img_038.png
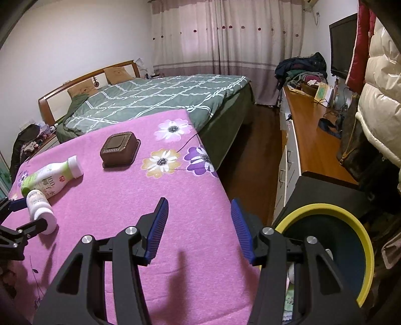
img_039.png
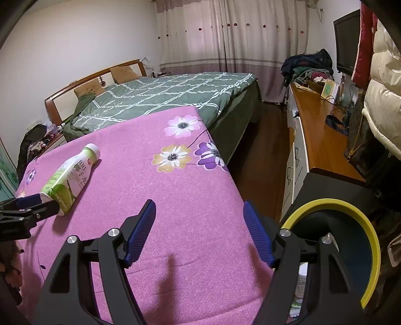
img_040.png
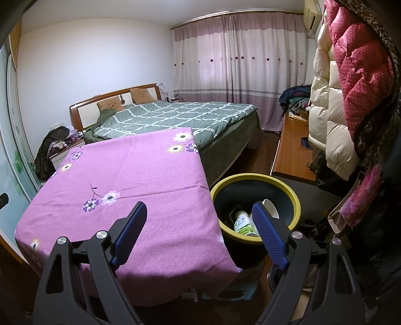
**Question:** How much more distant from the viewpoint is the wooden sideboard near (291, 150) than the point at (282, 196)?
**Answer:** 0.45m

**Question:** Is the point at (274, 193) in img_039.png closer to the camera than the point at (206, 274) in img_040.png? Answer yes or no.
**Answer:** No

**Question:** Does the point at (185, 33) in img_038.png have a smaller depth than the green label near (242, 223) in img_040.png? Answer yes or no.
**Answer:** No

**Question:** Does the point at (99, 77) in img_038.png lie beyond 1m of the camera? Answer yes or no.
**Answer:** Yes

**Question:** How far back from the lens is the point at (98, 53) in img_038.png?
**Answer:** 1.61m

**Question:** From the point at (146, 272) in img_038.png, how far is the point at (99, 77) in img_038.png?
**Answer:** 2.69m

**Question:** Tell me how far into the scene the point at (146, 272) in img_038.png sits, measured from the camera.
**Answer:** 0.11m

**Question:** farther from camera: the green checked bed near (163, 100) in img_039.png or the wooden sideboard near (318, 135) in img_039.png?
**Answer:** The green checked bed

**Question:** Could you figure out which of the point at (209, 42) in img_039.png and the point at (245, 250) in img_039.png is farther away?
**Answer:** The point at (209, 42) in img_039.png

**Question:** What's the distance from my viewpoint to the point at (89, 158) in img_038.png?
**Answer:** 0.26m

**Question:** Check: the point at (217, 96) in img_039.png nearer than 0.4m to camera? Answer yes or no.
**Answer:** No

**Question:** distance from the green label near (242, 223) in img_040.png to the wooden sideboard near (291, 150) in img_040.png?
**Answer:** 0.69m

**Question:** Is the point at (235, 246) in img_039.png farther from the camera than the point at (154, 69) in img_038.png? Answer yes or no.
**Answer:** No

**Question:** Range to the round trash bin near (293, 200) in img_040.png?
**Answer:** 0.33m

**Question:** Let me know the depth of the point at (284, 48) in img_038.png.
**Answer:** 1.75m

